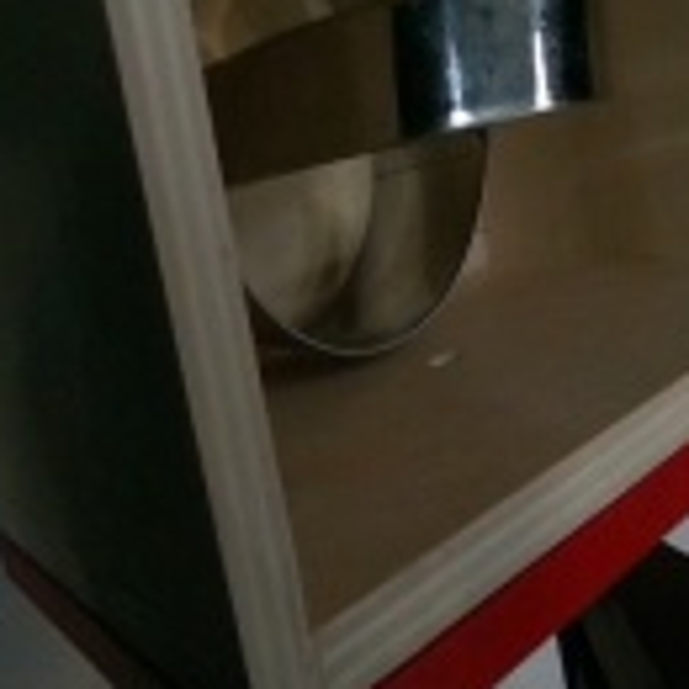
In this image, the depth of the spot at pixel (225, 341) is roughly 7 cm.
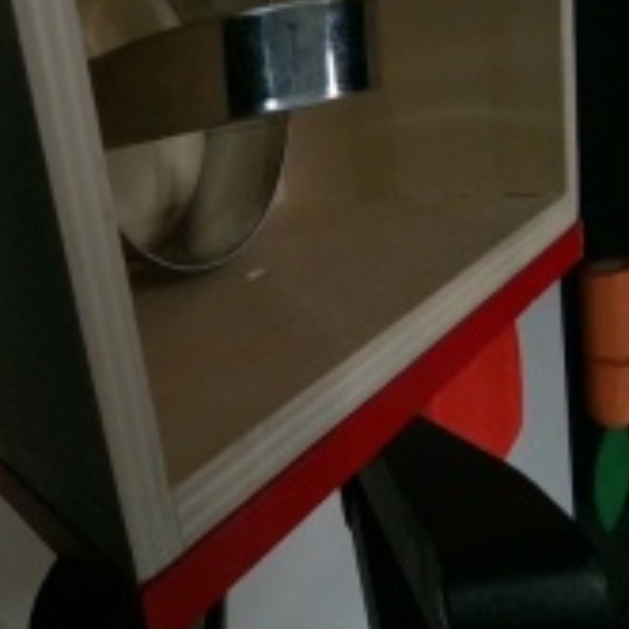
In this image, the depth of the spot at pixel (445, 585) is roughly 8 cm.
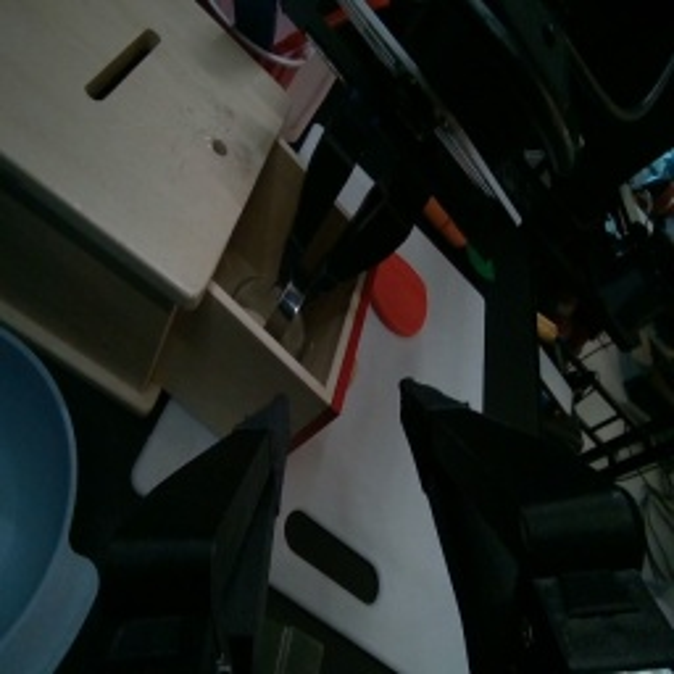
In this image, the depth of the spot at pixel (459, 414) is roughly 11 cm.
